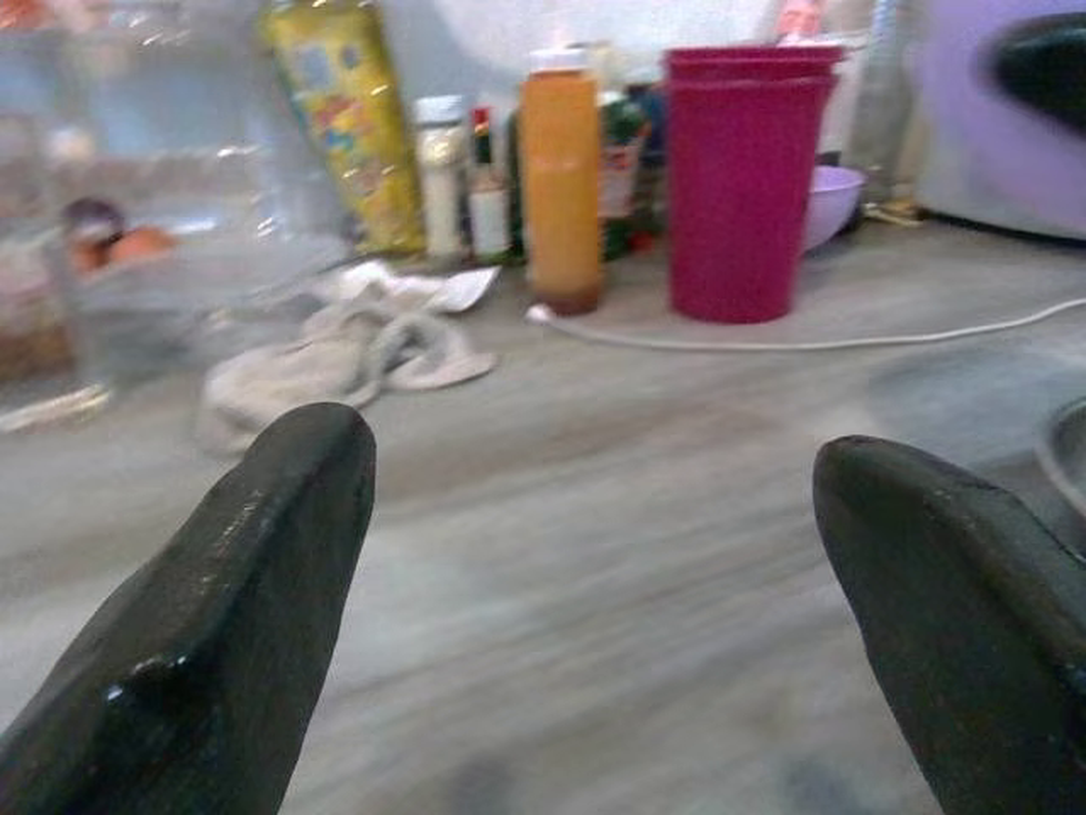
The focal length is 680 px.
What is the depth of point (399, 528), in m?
0.264
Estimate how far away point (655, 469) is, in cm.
29.4
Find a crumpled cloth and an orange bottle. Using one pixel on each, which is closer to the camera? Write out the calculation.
Crumpled cloth: pixel (338, 357), depth ≈ 36.3 cm
Orange bottle: pixel (559, 179), depth ≈ 43.2 cm
Compare the depths: 36.3 < 43.2
Closer to the camera: crumpled cloth
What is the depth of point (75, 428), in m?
0.352
